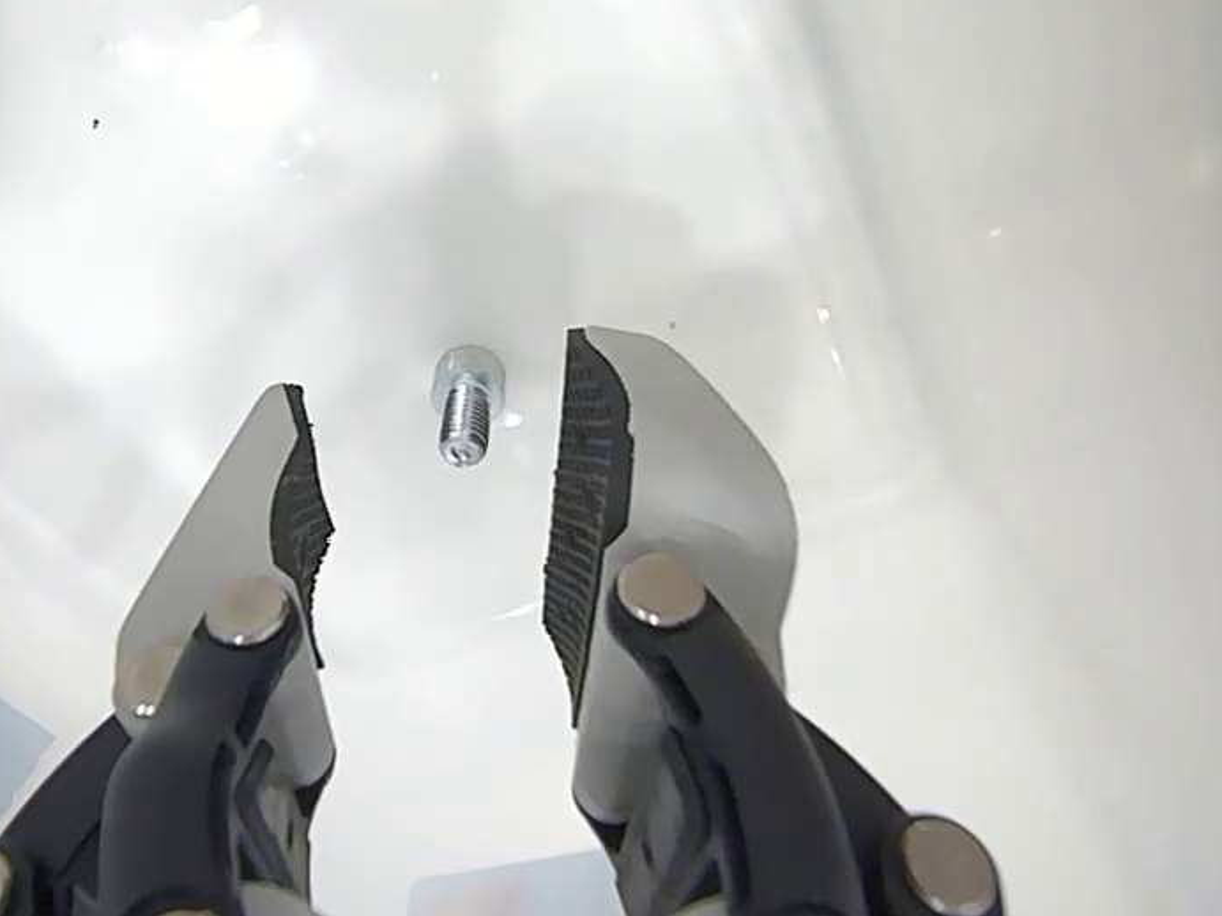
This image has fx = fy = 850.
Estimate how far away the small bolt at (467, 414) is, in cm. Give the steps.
Real size ≈ 2.1 cm
Edge pixels: (467, 345), (467, 467)
Apparent size = 467 - 345 = 122 px
Distance from the camera = focal length · real size / apparent size = 850 · 2.1 / 122 = 14.6 cm
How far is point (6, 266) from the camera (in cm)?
14.4
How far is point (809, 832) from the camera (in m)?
0.067
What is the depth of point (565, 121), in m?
0.122
